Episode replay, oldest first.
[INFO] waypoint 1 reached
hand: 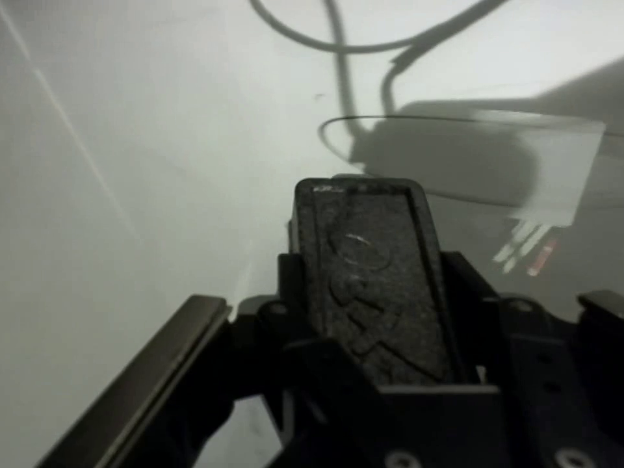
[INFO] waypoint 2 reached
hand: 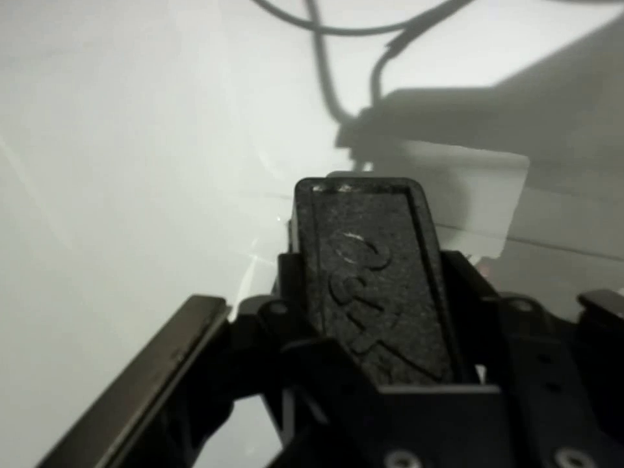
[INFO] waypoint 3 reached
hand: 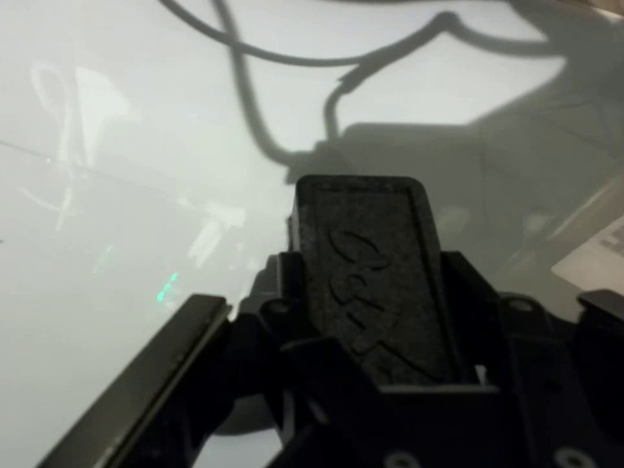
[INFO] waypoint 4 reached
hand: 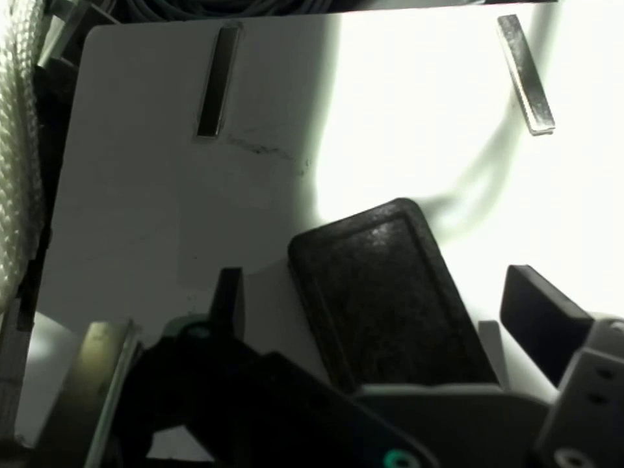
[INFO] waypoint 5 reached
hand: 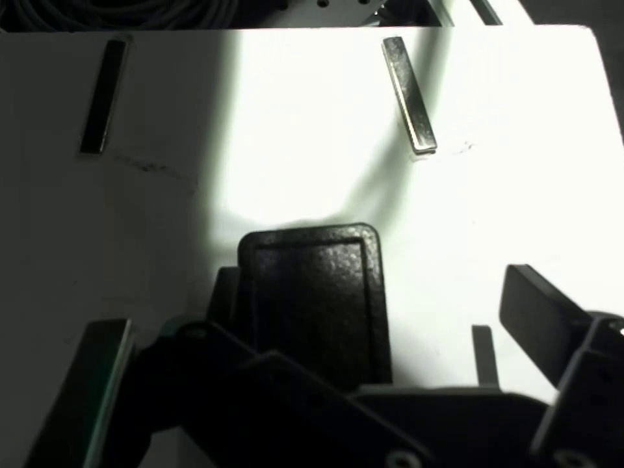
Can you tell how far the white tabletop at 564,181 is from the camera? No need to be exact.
0.21 m

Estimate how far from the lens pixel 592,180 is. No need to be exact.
0.21 m

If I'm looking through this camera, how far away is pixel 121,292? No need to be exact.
0.18 m

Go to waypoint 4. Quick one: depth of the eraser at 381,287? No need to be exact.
0.18 m

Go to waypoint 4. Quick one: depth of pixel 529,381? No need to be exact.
0.18 m

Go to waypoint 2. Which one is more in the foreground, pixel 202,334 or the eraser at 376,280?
pixel 202,334

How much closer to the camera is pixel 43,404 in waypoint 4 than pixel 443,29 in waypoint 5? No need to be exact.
0.04 m

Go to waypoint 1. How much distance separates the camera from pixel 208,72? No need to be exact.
0.38 m

